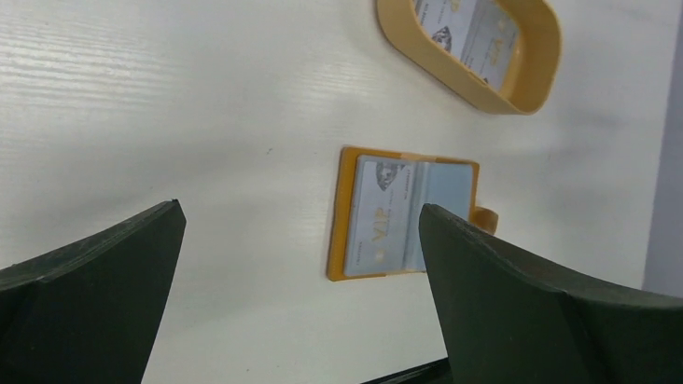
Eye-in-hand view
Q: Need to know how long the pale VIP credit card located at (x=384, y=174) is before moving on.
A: 0.093 m
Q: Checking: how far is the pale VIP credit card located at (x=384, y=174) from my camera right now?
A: 0.320 m
